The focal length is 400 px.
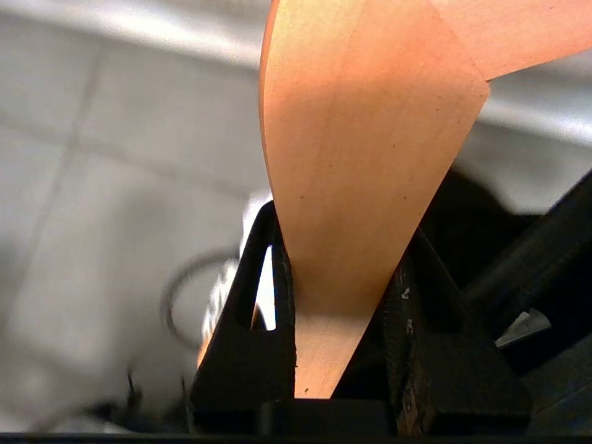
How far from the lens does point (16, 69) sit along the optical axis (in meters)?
0.979

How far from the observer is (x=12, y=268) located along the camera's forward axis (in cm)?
91.0

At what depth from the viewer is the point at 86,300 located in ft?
2.828

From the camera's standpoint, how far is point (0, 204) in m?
0.940

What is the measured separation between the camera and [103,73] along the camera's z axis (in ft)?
3.031

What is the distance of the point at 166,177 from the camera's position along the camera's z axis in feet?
2.814

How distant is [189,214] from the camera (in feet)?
2.742

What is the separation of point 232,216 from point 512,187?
0.526 m

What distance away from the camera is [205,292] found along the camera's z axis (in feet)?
2.631

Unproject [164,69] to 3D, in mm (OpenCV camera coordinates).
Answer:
(-291, -337, 890)

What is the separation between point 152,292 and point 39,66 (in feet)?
2.042

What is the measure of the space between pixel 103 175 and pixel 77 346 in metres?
0.372

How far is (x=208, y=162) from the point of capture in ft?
2.757

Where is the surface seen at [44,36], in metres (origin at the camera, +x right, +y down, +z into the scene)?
(-0.608, -0.448, 0.972)

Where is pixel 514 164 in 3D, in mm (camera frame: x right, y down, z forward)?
(391, -103, 710)

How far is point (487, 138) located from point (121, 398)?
87.4 cm

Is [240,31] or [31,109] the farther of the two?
[31,109]

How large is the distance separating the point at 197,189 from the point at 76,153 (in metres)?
0.316

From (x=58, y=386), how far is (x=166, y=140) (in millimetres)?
570
